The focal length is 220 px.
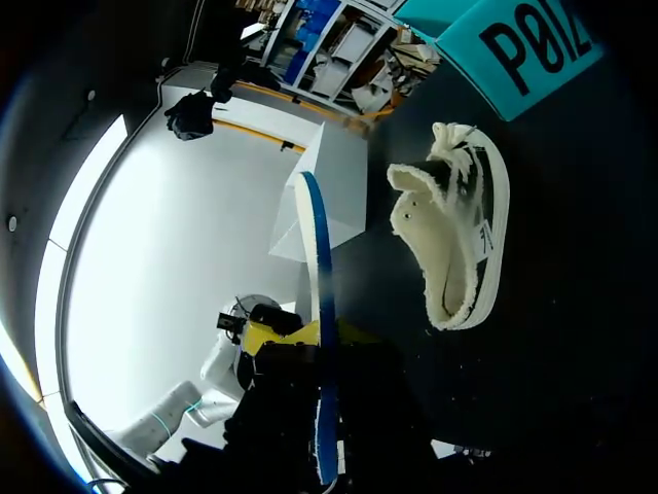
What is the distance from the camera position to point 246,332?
20.0 cm

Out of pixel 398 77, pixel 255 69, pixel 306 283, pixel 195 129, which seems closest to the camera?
pixel 306 283

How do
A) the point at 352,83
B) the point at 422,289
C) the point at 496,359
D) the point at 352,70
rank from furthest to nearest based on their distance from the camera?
the point at 352,83, the point at 352,70, the point at 422,289, the point at 496,359

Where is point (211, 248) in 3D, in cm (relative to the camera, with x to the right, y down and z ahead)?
(-88.2, 2.9, 143.5)

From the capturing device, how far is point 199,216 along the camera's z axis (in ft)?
4.721

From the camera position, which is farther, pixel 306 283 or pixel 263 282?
pixel 263 282

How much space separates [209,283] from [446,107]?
5.320 feet

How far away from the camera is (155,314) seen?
112.4cm

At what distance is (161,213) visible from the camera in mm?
1301

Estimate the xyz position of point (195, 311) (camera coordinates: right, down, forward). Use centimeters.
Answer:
(-96.0, 47.5, 128.1)

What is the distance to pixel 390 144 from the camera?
464mm

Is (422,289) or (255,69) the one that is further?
(255,69)

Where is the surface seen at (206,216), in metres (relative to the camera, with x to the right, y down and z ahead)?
(-0.954, -0.214, 1.462)

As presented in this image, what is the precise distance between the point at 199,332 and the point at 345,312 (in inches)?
52.84

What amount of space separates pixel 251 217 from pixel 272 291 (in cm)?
59.6

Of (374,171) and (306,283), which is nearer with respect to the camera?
(374,171)

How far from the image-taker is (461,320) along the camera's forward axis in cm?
17.5

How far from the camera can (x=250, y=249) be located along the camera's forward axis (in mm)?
1563

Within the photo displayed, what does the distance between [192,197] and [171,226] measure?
29.4 centimetres

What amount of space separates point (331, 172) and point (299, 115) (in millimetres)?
1902

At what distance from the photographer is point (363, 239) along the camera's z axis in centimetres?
47.4

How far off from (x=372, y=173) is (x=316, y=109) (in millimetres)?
1719

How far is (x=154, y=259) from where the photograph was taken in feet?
3.975
